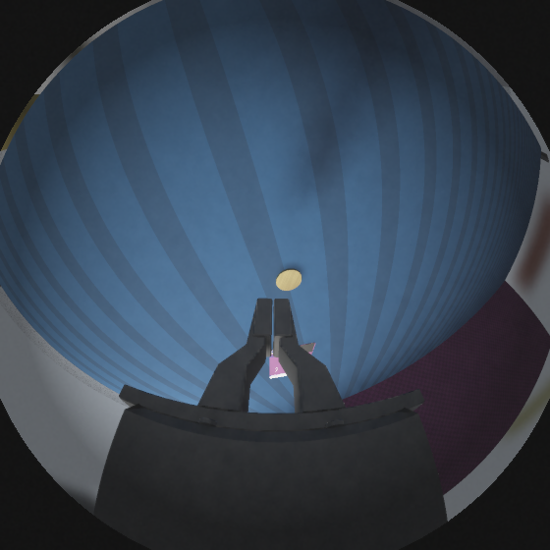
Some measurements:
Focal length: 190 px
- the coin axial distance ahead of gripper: 4cm
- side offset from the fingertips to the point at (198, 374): left: 10cm
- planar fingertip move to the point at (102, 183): left: 10cm, then up: 8cm
